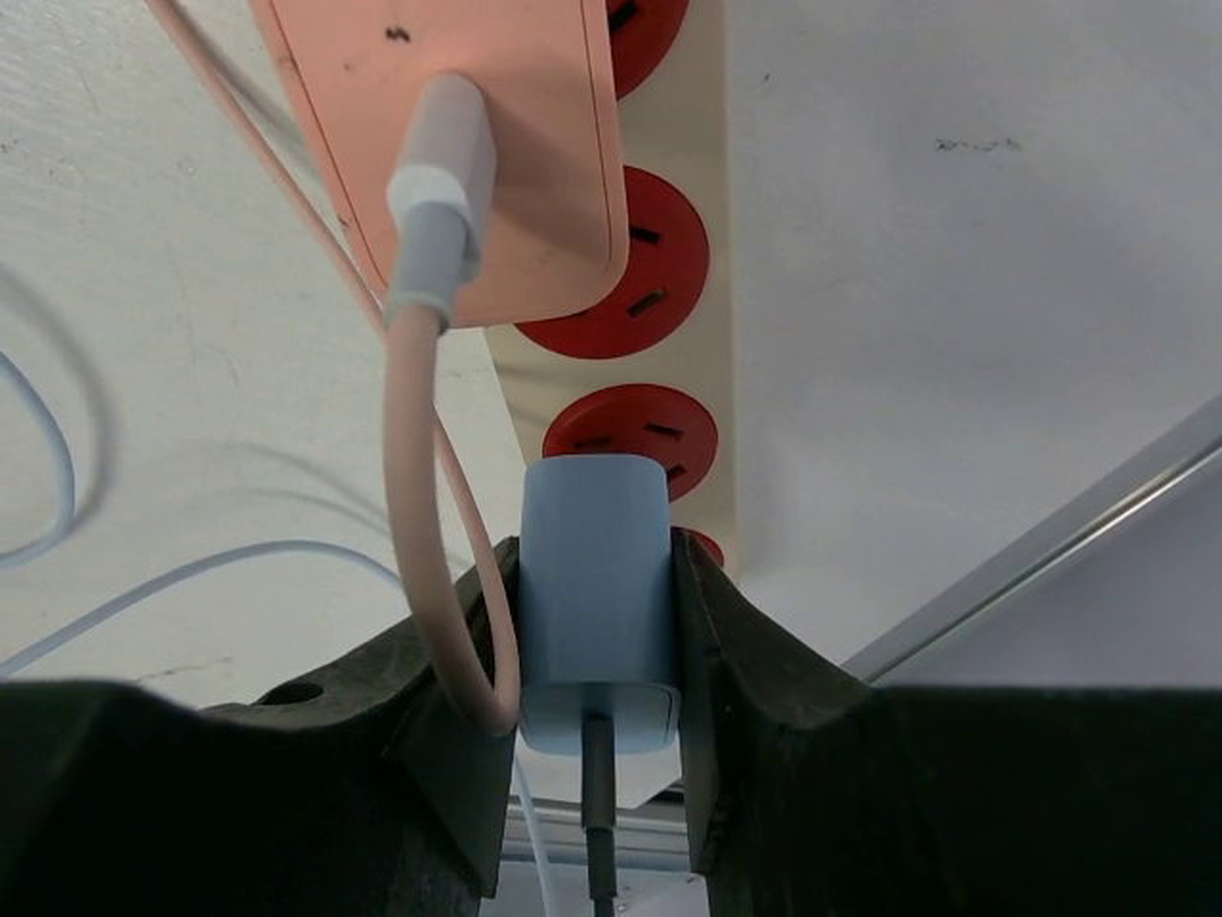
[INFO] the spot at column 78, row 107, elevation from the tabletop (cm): 0.0
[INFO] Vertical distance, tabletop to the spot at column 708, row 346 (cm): 2.6
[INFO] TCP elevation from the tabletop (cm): 4.3
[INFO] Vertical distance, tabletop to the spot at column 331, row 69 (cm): 6.3
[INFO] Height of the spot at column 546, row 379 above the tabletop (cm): 2.5
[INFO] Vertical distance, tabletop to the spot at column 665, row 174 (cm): 2.4
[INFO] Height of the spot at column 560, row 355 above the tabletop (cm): 2.6
